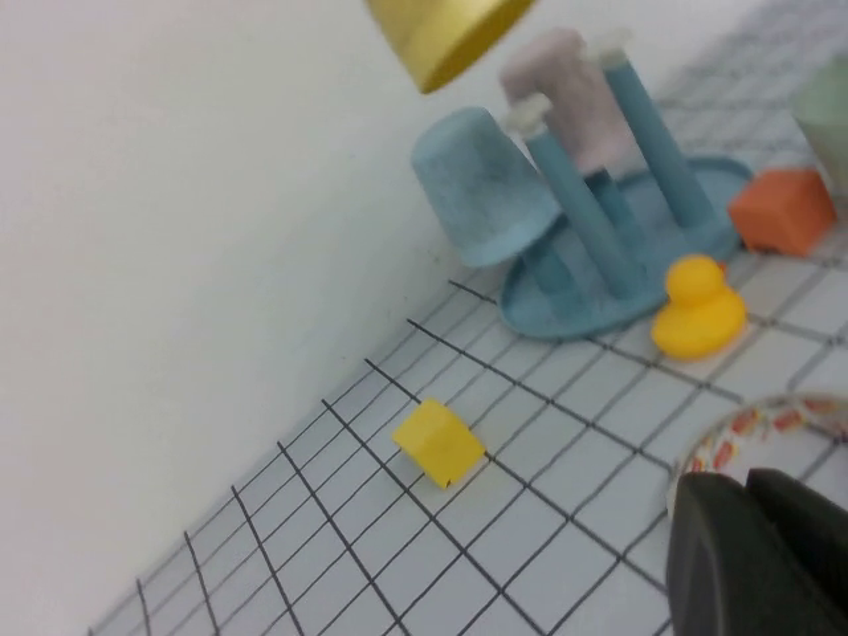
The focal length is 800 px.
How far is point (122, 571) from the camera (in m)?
0.632
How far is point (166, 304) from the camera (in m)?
0.599
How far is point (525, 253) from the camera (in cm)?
56.3
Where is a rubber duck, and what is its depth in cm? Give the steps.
Pixel: (702, 317)
Edges: (689, 359), (716, 263)
Apparent size = √((716 − 689)² + (359 − 263)²) = 100 px
Physical size ≈ 5.2 cm
Distance from the camera = focal length × physical size ÷ apparent size = 800 × 5.2 ÷ 100 = 41.6 cm
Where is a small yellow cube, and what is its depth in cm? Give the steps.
Pixel: (433, 436)
Edges: (411, 414), (467, 470)
Apparent size = √((467 − 411)² + (470 − 414)²) = 79 px
Physical size ≈ 4.7 cm
Distance from the camera = focal length × physical size ÷ apparent size = 800 × 4.7 ÷ 79 = 47.6 cm
